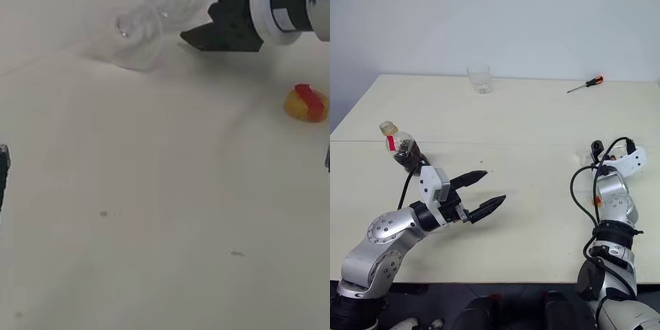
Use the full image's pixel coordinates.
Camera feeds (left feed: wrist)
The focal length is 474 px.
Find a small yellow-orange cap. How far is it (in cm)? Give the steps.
Pixel: (305, 103)
Edges: (289, 94), (325, 118)
Apparent size = sqrt((325 - 289)**2 + (118 - 94)**2) = 43 px
Real size ~ 3.0 cm
Distance = focal length * real size / apparent size = 474 * 3.0 / 43 = 33.1 cm
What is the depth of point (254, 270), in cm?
22.4
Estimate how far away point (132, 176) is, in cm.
28.1
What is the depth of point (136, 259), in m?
0.228
